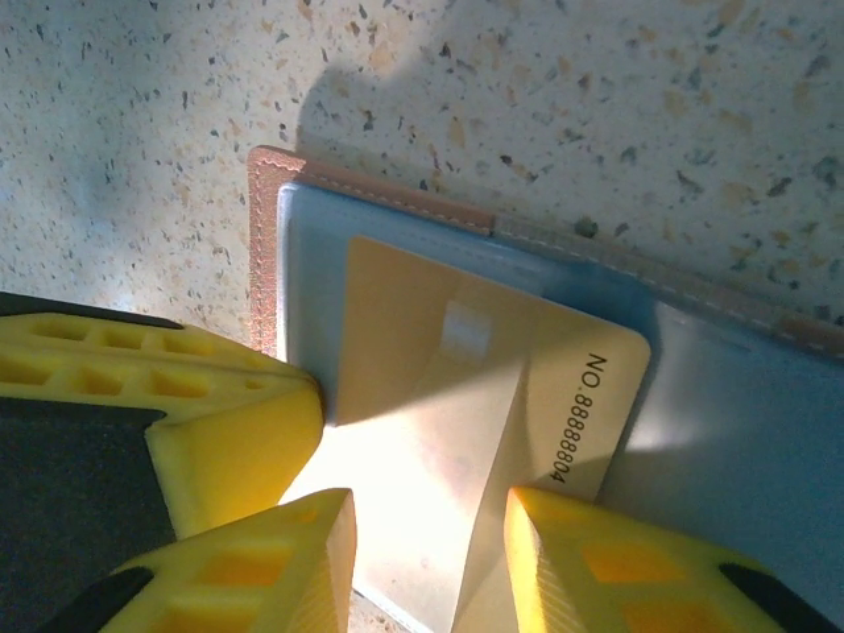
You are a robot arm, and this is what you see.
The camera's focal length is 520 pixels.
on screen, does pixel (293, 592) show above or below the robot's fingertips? below
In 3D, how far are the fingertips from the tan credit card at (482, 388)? 1.0 inches
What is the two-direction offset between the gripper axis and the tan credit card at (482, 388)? 0.3 inches to the right; 0.9 inches up
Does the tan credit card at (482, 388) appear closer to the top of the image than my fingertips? yes
